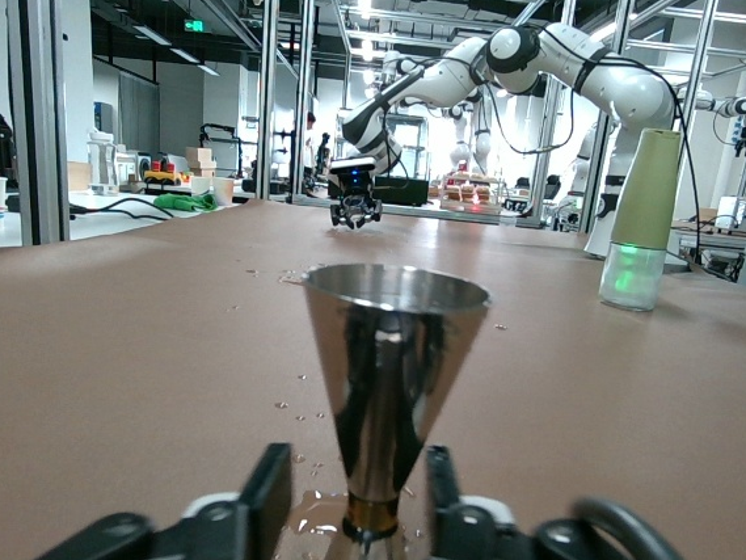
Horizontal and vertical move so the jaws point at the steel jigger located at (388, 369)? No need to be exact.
1 centimetre right / 5 centimetres up
